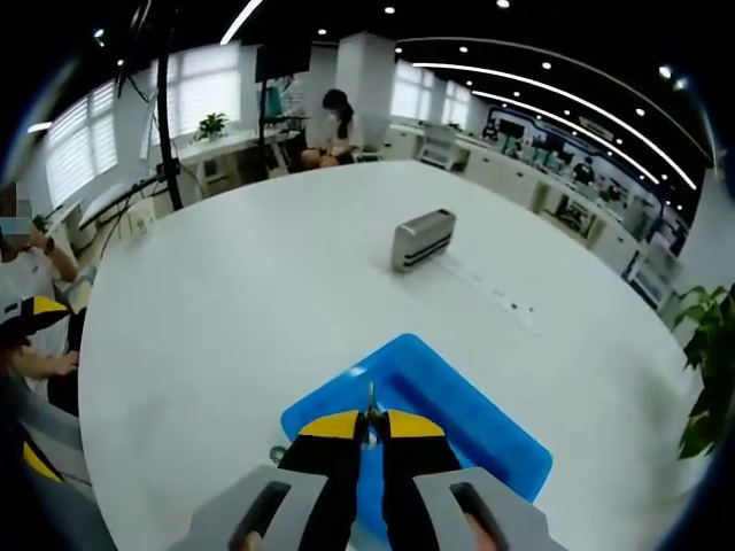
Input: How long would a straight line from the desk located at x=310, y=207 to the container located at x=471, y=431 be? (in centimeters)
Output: about 46.4 cm
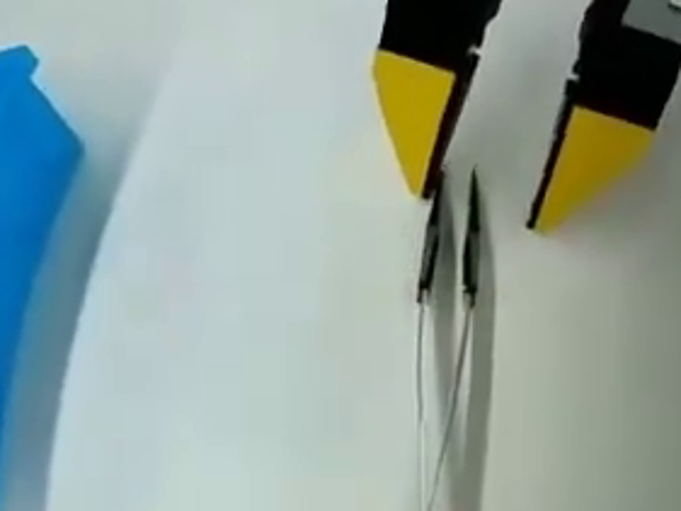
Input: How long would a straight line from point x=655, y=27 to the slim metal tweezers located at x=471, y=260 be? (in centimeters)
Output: about 8.0 cm
